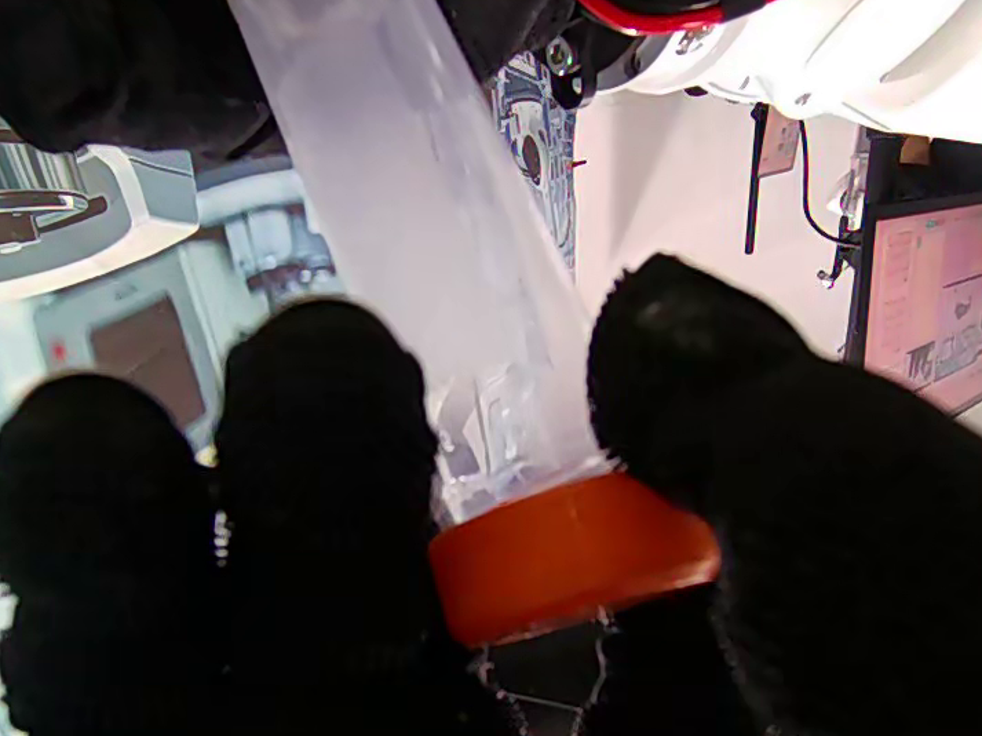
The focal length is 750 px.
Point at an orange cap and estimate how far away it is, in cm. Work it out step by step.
Pixel: (590, 546)
Edges: (552, 488), (593, 618)
Span in pixels = √((593 − 552)² + (618 − 488)²) = 136 px
Real span ≈ 1.6 cm
Distance = focal length × real span / span in pixels = 750 × 1.6 / 136 = 8.8 cm
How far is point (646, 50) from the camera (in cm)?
19.2
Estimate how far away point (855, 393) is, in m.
0.066
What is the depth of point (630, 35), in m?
0.188
